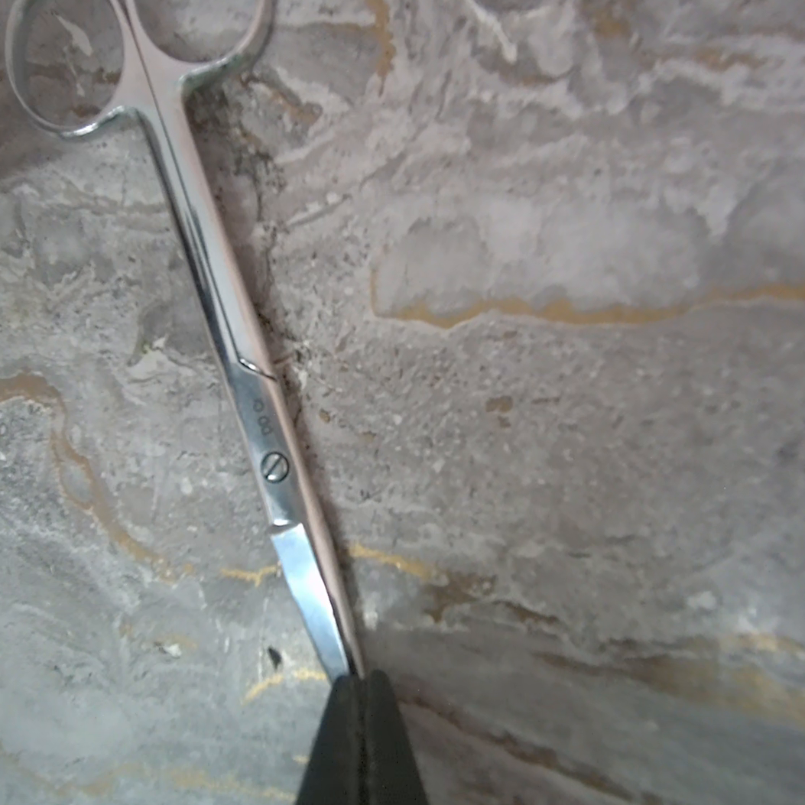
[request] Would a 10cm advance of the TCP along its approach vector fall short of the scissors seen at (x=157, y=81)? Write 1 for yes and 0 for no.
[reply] 0
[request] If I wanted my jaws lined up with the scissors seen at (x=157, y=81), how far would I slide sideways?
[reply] Something like 3.9cm left.
